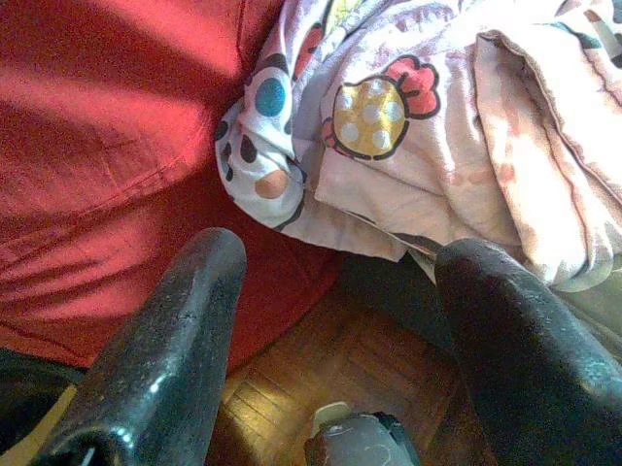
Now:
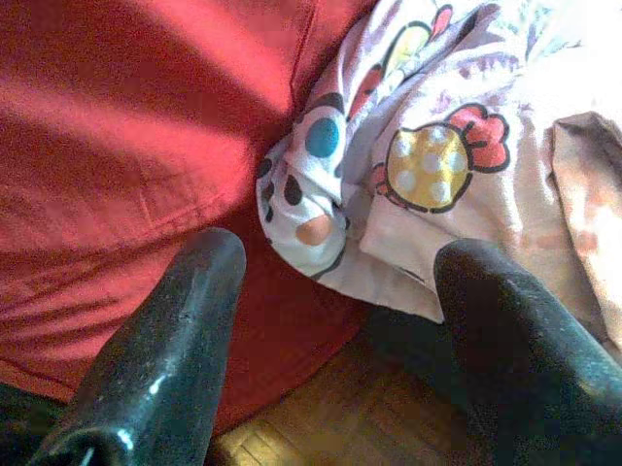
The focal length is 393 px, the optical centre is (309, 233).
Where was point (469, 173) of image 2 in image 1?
[406, 120]
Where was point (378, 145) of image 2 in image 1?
[326, 100]
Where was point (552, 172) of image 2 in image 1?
[478, 114]
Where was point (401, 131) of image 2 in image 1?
[344, 86]
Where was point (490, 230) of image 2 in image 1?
[427, 171]
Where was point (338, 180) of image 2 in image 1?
[289, 136]
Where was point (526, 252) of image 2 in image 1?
[459, 189]
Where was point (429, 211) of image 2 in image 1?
[372, 158]
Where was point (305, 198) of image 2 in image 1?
[260, 155]
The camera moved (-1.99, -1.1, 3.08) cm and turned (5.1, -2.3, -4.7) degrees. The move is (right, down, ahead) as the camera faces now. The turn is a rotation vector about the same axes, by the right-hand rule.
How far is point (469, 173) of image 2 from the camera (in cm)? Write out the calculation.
In image 1: (406, 120)
Lens distortion: small
Without the rotation = (406, 120) rotated by (-5.1, 2.3, 4.7) degrees = (428, 165)
Shift in x = 428 - 469 = -41 px
Pixels from centre = 428 - 309 = 119 px
Depth = (focal length * move right - pixels from centre * move ahead) / shift = (393 * (-1.99) - 119 * 3.08) / (-41) = (-782.07 - 366.52) / (-41) = -1148.59 / (-41) = 28.0 cm
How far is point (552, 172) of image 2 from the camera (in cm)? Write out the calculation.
In image 1: (478, 114)
Lens distortion: small
Without the rotation = (478, 114) rotated by (-5.1, 2.3, 4.7) degrees = (501, 164)
Shift in x = 501 - 552 = -51 px
Pixels from centre = 501 - 309 = 192 px
Depth = (focal length * move right - pixels from centre * move ahead) / shift = (393 * (-1.99) - 192 * 3.08) / (-51) = (-782.07 - 591.36) / (-51) = -1373.43 / (-51) = 26.9 cm
